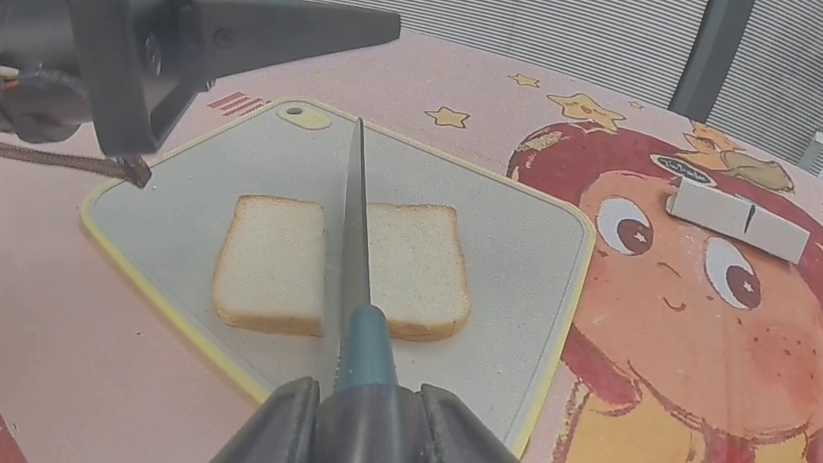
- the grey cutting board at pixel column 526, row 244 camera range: 21 cm
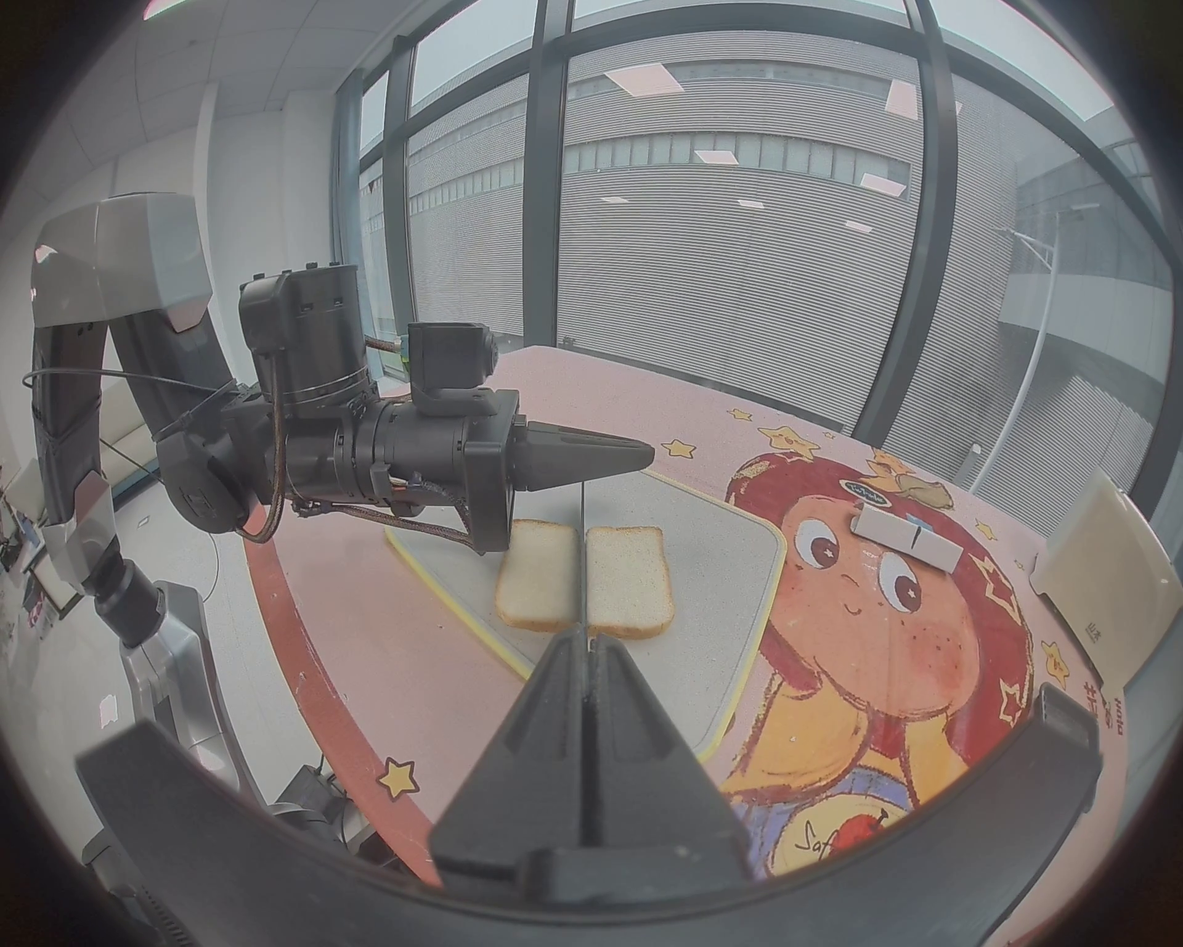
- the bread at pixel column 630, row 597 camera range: 17 cm
